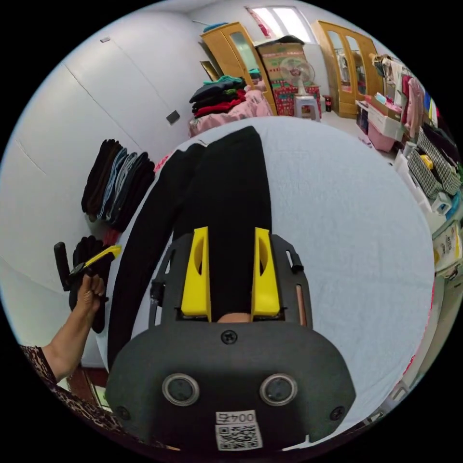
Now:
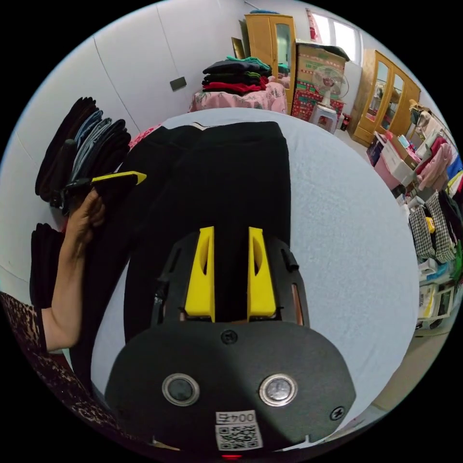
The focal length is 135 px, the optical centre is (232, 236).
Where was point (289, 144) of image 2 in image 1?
[261, 136]
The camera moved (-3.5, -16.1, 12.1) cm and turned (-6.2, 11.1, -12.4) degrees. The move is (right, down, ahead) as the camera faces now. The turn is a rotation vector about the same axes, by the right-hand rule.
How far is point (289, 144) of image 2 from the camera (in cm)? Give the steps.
Match in image 1: (261, 136)
Lens distortion: too large to triangulate
Estimated depth: about 27.7 cm
